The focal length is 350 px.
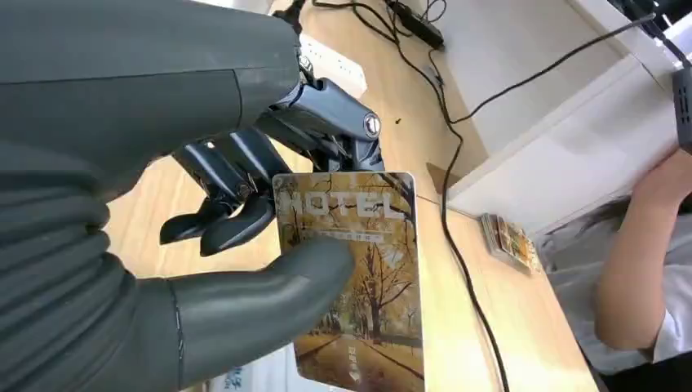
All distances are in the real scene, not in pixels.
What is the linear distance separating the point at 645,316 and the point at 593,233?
0.139 metres

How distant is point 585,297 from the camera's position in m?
0.510

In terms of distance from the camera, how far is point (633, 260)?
424 millimetres

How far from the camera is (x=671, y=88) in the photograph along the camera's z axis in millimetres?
297

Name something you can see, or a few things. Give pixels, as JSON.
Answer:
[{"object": "hotel card", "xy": [358, 278]}]

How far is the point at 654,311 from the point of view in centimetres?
43.1

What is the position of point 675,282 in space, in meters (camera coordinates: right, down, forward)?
(0.426, 0.111, 0.456)

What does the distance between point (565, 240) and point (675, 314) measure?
0.163 meters

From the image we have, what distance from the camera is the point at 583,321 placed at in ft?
1.672

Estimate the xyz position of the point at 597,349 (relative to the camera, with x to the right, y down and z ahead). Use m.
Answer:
(0.359, 0.221, 0.505)

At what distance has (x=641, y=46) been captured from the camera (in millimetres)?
279

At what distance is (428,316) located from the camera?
0.965 ft

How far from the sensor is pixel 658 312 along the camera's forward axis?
0.431 metres
